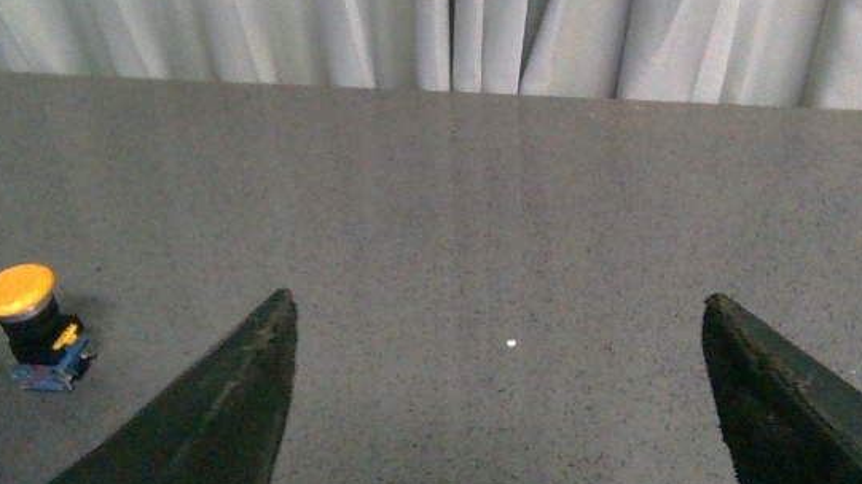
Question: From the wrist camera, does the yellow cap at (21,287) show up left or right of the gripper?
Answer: left

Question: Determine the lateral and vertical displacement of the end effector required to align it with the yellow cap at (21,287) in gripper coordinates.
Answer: The gripper should go 9 in left and 6 in down.

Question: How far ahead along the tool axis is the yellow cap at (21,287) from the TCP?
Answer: I'd say 7 in.

